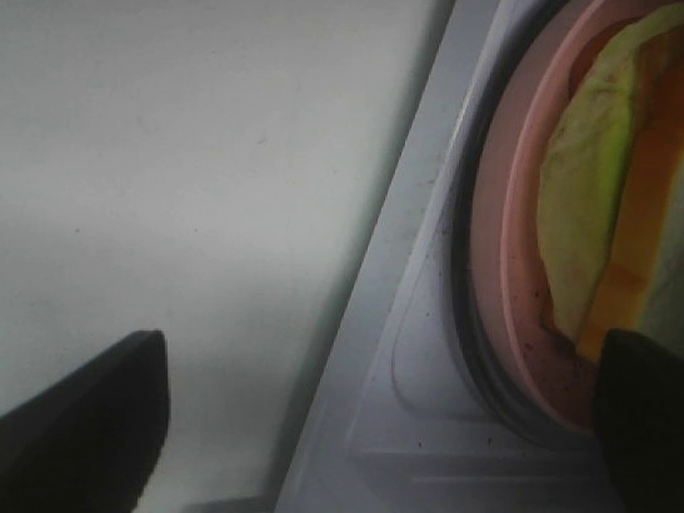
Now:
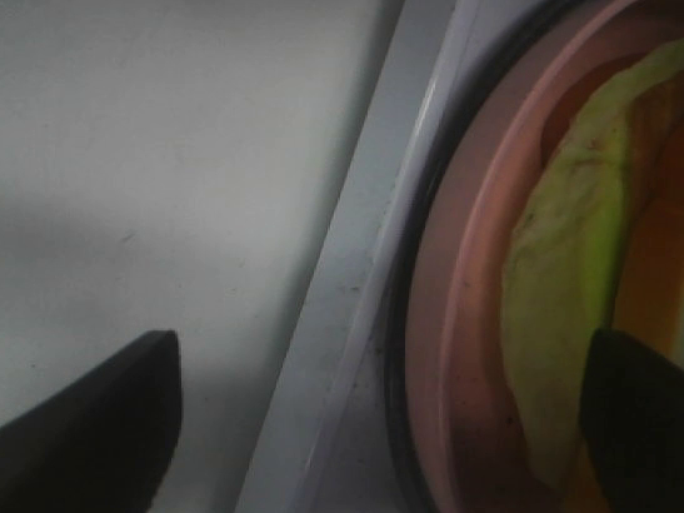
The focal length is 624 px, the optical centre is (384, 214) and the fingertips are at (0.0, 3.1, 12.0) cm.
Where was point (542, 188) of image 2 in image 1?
[571, 108]
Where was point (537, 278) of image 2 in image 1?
[564, 176]
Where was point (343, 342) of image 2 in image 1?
[420, 220]
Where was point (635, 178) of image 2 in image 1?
[639, 105]
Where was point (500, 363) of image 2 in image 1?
[535, 241]
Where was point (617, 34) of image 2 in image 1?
out of view
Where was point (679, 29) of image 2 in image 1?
out of view
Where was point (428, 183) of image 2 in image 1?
[488, 104]
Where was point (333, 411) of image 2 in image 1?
[411, 273]
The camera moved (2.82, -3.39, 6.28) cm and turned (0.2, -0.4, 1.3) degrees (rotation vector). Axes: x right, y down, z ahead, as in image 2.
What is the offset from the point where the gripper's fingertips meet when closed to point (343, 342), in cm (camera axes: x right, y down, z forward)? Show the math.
Match in image 1: (420, 220)
Lens distortion: small
Without the rotation = (420, 220) rotated by (-0.2, 0.4, -1.3) degrees = (425, 221)
Shift in y = 221 - 342 = -121 px
Pixels from centre = 221 - 214 = 7 px
Depth = (focal length * move down - pixels from centre * move ahead) / shift = (624 * (-3.39) - 7 * 6.28) / (-121) = (-2115.36 - 43.96) / (-121) = -2159.32 / (-121) = 17.8 cm
Right of the camera = (x - centre x) * depth / focal length = (343 - 384) * 17.8 / 624 = -1.2 cm
Down from the camera = (y - centre y) * depth / focal length = (342 - 214) * 17.8 / 624 = 3.7 cm
Offset = (right, down, depth) - fingertips = (-1.2, 3.7, 17.8) - (0.0, 3.1, 12.0) = (-1.2, 0.6, 5.8) cm
Is that point where the fingertips would close? no
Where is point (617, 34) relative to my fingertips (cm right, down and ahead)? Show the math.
Match in image 1: out of view, so can't triangulate
Depth by eye ≈ 20.2 cm
Right of the camera = (x - centre x) * depth / focal length = (617 - 384) * 20.2 / 624 = 7.5 cm
Down from the camera = (y - centre y) * depth / focal length = (34 - 214) * 20.2 / 624 = -5.8 cm
Offset = (right, down, depth) - fingertips = (7.5, -5.8, 20.2) - (0.0, 3.1, 12.0) = (7.5, -8.9, 8.2) cm
Is that point where the fingertips would close? no
